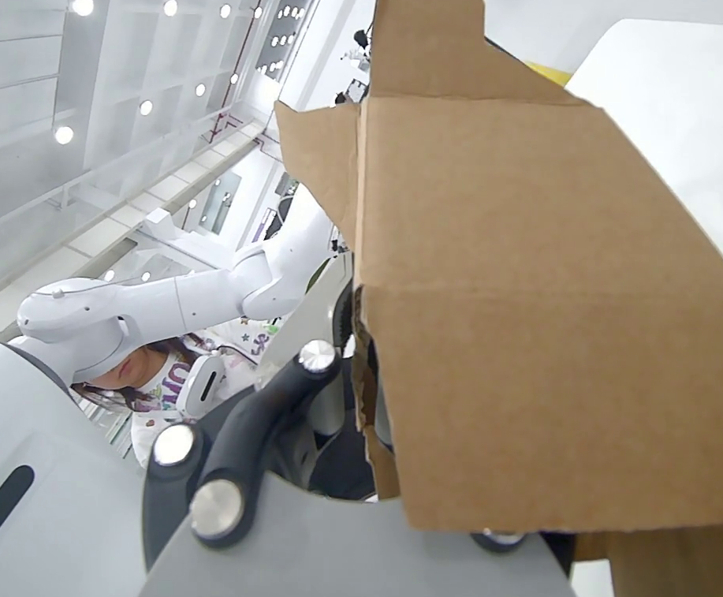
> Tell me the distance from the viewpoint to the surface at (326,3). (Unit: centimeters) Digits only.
541.0
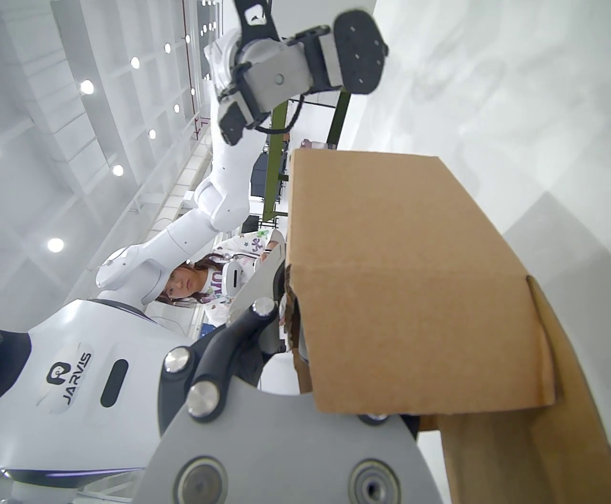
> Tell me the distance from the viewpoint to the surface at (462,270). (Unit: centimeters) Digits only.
7.3
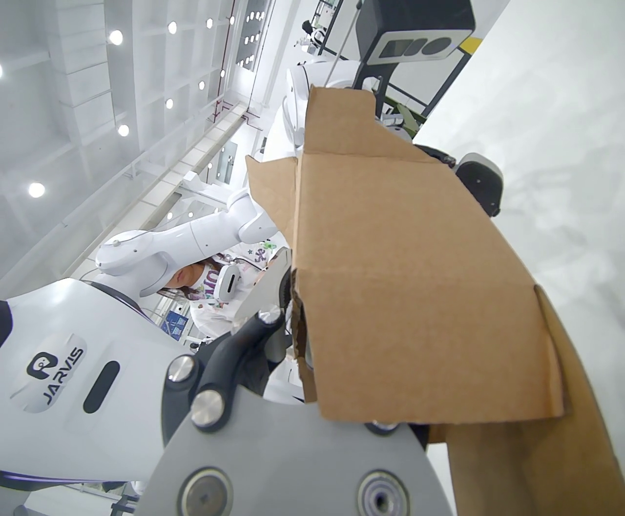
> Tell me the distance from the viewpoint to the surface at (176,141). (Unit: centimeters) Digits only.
547.6
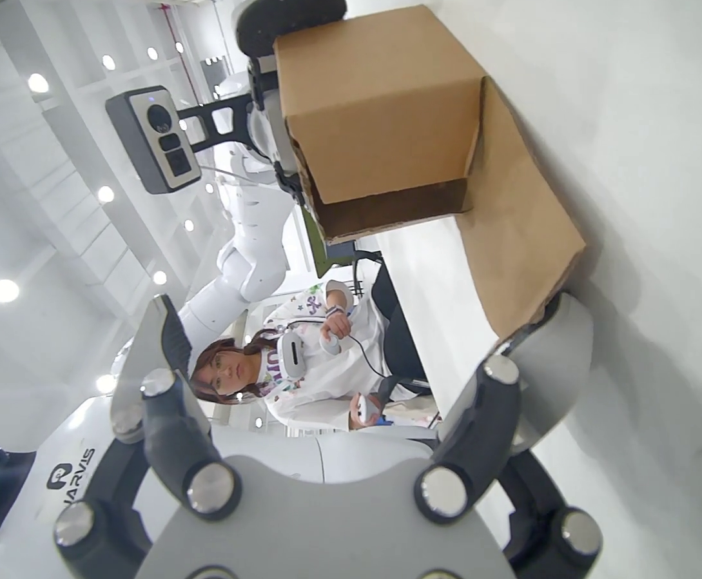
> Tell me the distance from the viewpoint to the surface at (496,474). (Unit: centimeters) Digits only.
6.4
